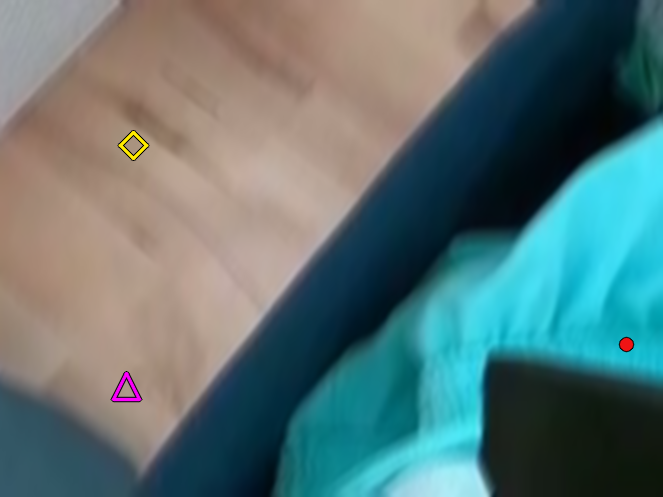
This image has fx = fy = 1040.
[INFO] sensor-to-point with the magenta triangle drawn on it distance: 36.5 cm
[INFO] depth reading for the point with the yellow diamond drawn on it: 39.0 cm
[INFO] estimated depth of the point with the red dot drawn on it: 26.6 cm
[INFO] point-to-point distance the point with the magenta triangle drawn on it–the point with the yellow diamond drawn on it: 9.2 cm
